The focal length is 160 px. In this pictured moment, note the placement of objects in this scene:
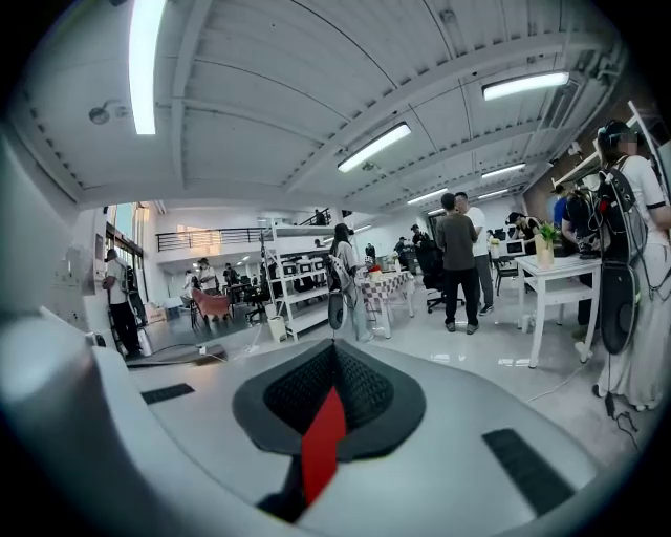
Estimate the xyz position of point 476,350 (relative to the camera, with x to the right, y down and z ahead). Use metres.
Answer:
(1.329, 0.811, 1.157)

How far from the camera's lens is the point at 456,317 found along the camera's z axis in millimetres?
1896

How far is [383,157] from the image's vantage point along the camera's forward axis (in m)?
2.571

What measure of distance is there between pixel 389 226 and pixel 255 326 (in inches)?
186.04

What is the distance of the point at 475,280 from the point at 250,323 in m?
3.500

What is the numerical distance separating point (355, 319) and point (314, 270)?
4.194 feet

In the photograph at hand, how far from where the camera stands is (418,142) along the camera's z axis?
214.1 centimetres

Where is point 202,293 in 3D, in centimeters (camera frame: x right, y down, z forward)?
(-254.5, 46.9, 238.1)

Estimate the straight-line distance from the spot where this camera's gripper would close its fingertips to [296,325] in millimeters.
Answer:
2588

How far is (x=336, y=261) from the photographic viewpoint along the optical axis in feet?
5.720

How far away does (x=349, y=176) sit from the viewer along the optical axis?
3110 millimetres

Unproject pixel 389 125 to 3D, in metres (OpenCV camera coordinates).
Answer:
(0.693, -2.009, 1.734)

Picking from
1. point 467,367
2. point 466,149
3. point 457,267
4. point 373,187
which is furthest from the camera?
point 373,187

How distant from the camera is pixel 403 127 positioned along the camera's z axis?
1.415 metres

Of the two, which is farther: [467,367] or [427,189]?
[427,189]

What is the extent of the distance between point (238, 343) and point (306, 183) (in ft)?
10.650

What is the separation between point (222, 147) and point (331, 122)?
1455 millimetres

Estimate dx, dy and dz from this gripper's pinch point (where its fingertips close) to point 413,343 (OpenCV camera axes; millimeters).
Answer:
(857, 824, 1536)

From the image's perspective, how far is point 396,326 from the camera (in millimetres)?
2153

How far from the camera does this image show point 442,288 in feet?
7.135

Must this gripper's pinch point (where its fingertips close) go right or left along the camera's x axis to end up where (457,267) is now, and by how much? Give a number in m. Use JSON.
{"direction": "right", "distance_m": 1.257}

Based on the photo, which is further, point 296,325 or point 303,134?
point 296,325

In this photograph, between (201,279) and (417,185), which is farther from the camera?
(417,185)

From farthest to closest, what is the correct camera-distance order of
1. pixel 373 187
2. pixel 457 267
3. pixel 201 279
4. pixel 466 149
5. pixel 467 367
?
pixel 373 187, pixel 201 279, pixel 466 149, pixel 457 267, pixel 467 367

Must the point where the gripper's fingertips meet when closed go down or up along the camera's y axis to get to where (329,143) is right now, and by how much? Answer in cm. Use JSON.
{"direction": "up", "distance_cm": 180.2}

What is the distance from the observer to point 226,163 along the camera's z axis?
1.797 metres

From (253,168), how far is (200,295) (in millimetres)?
2437
